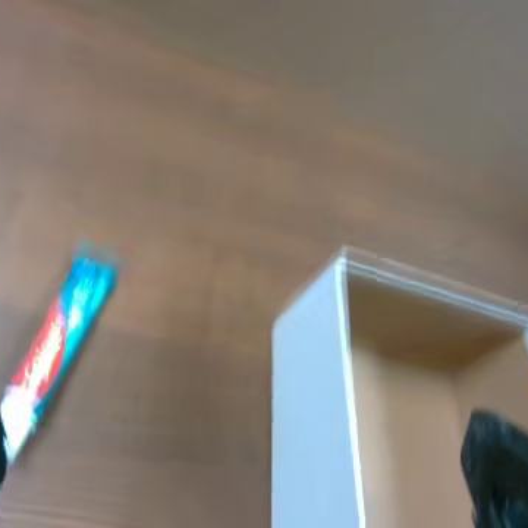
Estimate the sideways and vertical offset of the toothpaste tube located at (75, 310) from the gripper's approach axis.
109mm left; 97mm down.

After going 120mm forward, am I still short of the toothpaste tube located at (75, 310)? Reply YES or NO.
YES.

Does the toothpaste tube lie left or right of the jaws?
Left.

